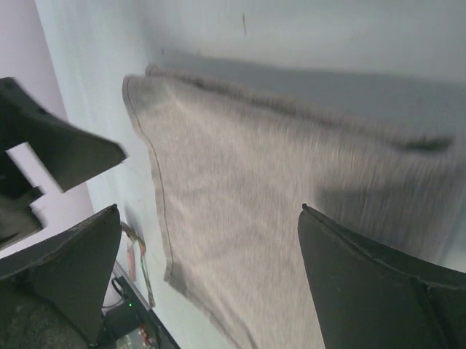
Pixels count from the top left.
Question: Are the gripper and the cloth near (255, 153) aligned to within 2 centimeters?
Answer: No.

Question: How far ahead of the fingertips, along the approach axis, is the cloth (cm)? Digits only.
Answer: 5.3

